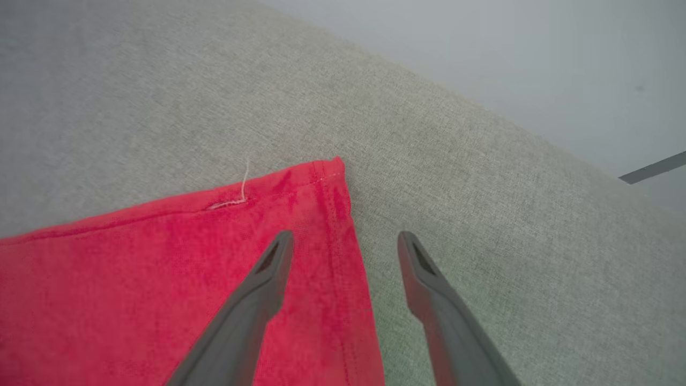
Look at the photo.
- Tell me the distance from the viewpoint to pixel <311, 316>. Answer in a sentence.
- Measured from the camera, pixel <311, 316> is 144 mm away.
- what is distance of pixel <68, 371> to the camera
Answer in a sentence.
- The picture puts pixel <68, 371> at a depth of 129 mm.
- Is pixel <140, 74> farther from the camera than pixel <51, 161>? Yes or no?
- yes
- What's the camera depth reading for pixel <243, 119>? Answer in a sentence.
- Seen from the camera, pixel <243, 119> lies at a depth of 177 mm.
- From pixel <285, 206>, how far is pixel <140, 74>? Answer in a sentence.
- Pixel <140, 74> lies at a distance from pixel <285, 206> of about 145 mm.
- Find the depth of pixel <92, 237>. Answer in a sentence.
- The distance between the camera and pixel <92, 237> comes out to 149 mm.
- Depth to pixel <285, 206>, please. Answer in a sentence.
- The distance from the camera to pixel <285, 206> is 165 mm.
